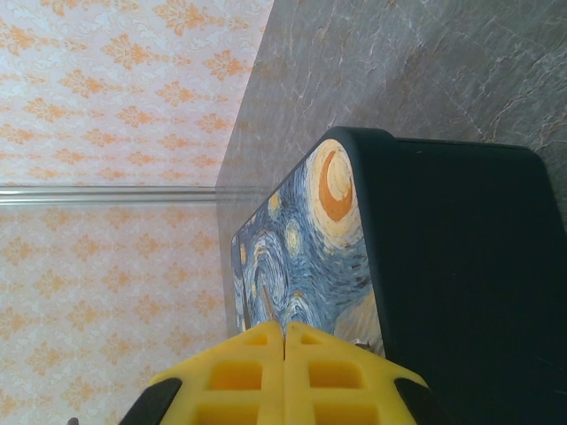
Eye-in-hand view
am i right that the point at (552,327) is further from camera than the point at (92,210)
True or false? false
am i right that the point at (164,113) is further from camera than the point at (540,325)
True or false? true
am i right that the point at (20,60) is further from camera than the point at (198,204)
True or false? false
